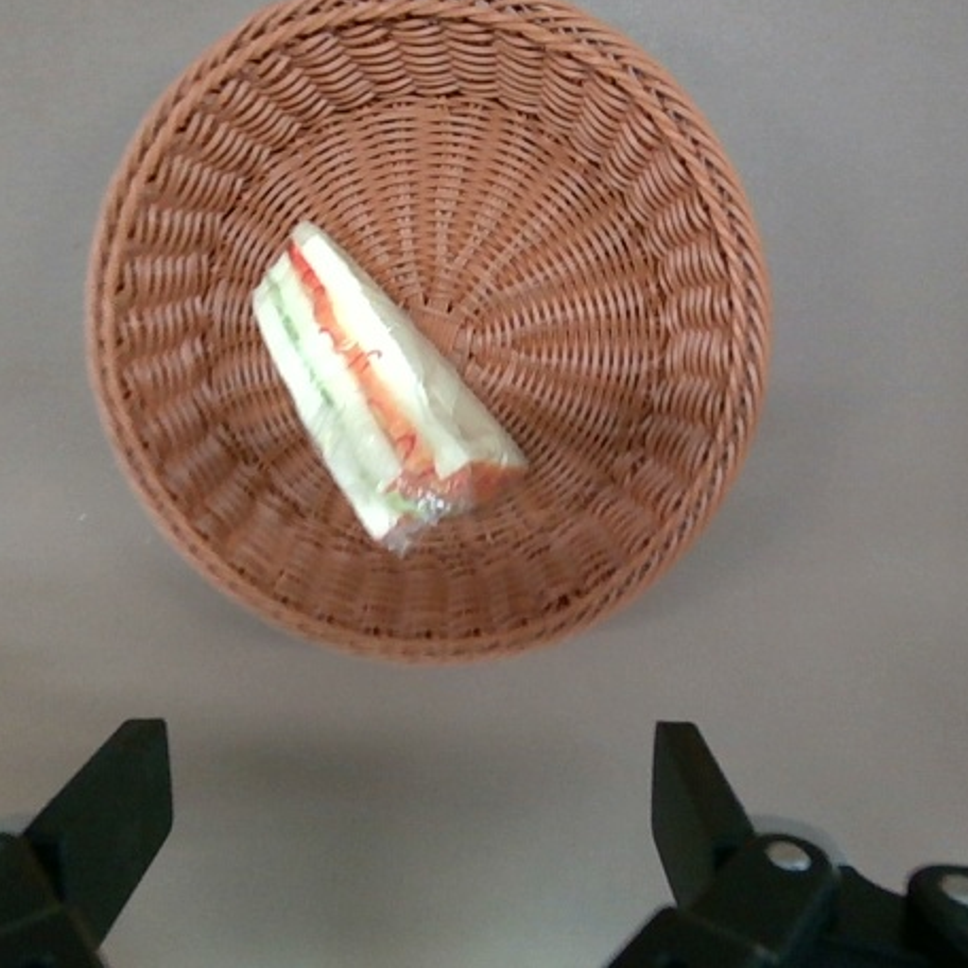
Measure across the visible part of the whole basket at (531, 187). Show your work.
True size ≈ 28.8 cm
Edges: (90, 315), (767, 315)
Apparent size = 767 - 90 = 677 px
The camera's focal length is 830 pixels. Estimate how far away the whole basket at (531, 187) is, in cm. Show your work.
Distance = focal length × true size / apparent size = 830 × 28.8 / 677 = 35.3 cm
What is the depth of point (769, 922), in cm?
9.1
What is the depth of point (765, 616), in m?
0.437
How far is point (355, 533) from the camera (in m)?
0.418
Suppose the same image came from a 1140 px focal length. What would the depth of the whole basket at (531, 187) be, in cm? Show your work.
Distance = focal length × true size / apparent size = 1140 × 28.8 / 677 = 48.5 cm
